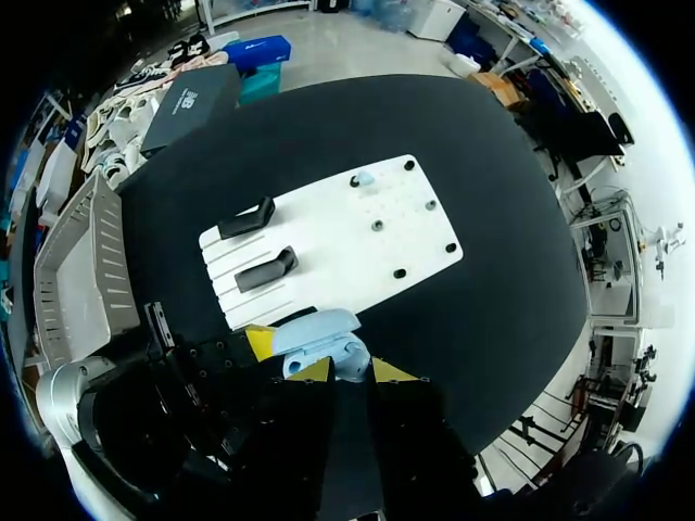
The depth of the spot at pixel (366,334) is 10.1 in.
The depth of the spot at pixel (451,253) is 10.9 in.
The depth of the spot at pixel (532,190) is 13.2 in.
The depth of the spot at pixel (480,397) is 11.0 in.
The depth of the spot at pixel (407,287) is 10.3 in.
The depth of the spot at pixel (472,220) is 11.6 in.
